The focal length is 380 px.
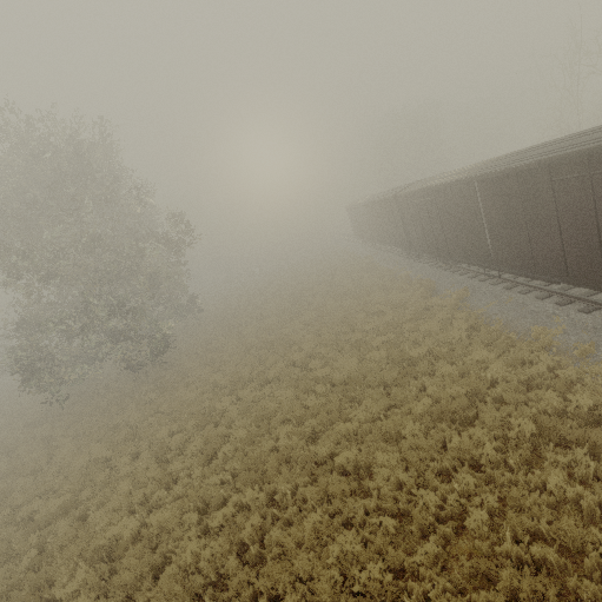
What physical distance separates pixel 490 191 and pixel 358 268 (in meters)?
20.2

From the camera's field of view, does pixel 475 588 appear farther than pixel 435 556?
No

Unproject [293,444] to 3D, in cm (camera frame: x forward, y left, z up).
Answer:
(1074, 19, -420)

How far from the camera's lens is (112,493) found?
39.2 ft

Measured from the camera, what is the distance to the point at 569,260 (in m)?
10.5

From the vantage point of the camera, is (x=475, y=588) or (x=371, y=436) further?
(x=371, y=436)

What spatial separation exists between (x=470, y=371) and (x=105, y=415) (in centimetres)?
1808

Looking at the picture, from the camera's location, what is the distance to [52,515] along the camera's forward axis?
11.6 m

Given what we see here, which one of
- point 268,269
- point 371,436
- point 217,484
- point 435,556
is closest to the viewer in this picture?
point 435,556

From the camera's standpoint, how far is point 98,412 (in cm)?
2055

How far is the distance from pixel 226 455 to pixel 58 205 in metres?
16.9

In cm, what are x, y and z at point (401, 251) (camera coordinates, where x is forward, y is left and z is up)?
(3051, -812, 390)

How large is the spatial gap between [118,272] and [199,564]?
18.9m

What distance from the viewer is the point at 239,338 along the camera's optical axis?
23203 mm

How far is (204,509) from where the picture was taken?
9.85 m

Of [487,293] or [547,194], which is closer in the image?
[547,194]

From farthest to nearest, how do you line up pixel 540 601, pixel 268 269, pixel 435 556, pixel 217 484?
pixel 268 269, pixel 217 484, pixel 435 556, pixel 540 601

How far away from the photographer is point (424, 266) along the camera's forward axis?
23.9 meters

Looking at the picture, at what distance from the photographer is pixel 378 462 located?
8635mm
